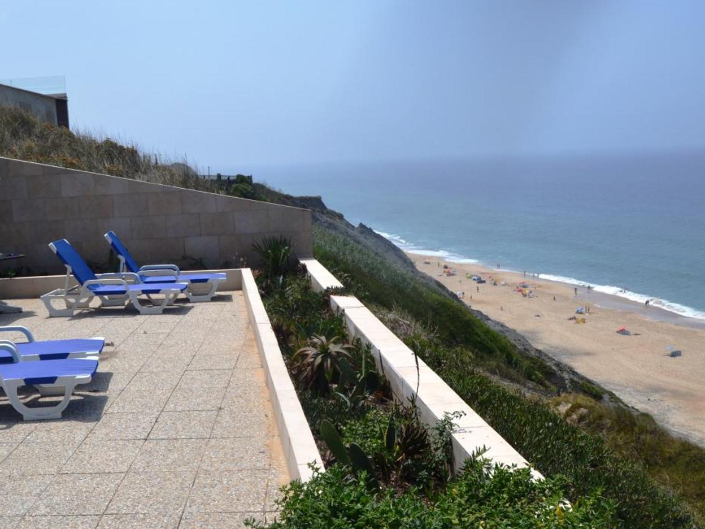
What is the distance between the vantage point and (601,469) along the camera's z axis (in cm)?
608

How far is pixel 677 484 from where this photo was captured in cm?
1113

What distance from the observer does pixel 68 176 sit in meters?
13.5

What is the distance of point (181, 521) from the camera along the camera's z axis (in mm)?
4639

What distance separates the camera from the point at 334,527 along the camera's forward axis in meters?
3.60

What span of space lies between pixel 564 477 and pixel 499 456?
515 millimetres

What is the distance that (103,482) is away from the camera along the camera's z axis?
521 cm

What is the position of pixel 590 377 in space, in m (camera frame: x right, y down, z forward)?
(6.93, 3.31, 26.30)

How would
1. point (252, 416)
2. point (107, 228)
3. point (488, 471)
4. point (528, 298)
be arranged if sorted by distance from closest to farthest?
1. point (488, 471)
2. point (252, 416)
3. point (107, 228)
4. point (528, 298)

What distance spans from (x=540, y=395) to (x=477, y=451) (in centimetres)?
955

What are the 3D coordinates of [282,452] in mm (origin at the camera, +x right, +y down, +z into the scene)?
(-461, 1239, 5745)

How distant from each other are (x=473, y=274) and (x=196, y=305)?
3954 centimetres

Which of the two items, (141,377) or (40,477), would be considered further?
(141,377)

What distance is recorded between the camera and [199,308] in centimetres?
1138

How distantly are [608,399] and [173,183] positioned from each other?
10755 mm

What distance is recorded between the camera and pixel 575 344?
31359 millimetres

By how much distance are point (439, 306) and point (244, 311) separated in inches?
366

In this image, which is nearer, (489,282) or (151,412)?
(151,412)

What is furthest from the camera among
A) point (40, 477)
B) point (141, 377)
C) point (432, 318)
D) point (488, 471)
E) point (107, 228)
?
point (432, 318)

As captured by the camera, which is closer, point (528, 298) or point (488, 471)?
point (488, 471)

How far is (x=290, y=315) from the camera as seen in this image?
9997mm

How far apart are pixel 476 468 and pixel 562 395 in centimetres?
1109

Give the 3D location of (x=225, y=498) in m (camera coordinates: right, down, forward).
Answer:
(-0.73, 1.34, 4.97)
